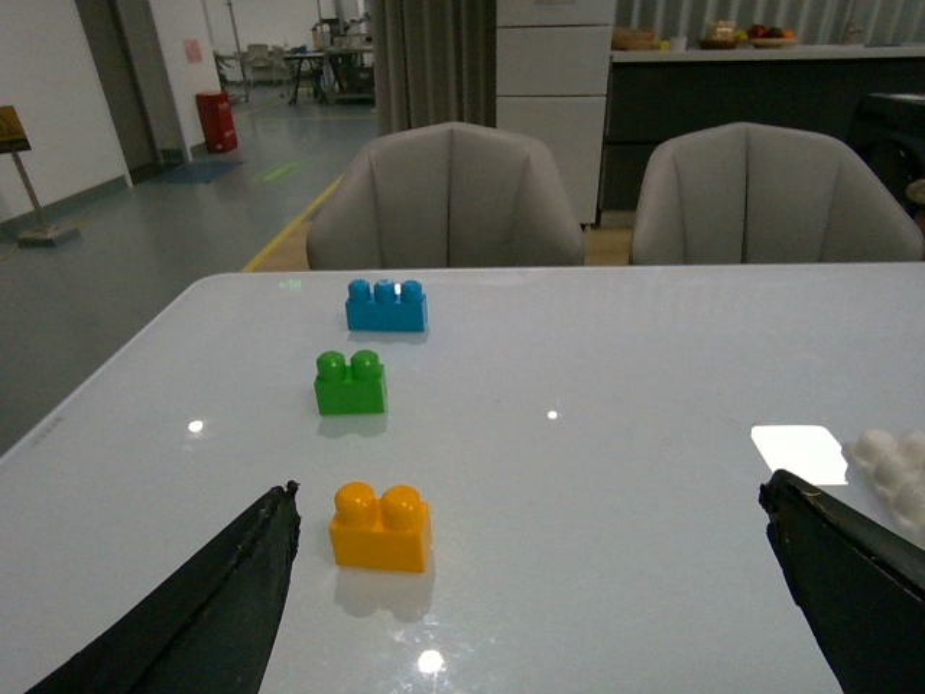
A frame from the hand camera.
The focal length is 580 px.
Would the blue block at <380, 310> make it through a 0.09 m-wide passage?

Yes.

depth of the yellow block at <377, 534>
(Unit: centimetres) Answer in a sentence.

In camera coordinates, the yellow block at <377, 534> has a depth of 37.7 cm.

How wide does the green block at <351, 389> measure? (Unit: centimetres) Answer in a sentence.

The span of the green block at <351, 389> from edge to edge is 6.4 cm.

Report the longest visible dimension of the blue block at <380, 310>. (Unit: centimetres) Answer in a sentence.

The true length of the blue block at <380, 310>, not its pixel size, is 9.6 cm.

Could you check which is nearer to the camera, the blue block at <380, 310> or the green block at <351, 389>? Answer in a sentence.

For the blue block at <380, 310> versus the green block at <351, 389>, closer to the camera is the green block.

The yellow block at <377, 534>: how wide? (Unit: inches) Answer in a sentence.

The yellow block at <377, 534> measures 2.6 in across.

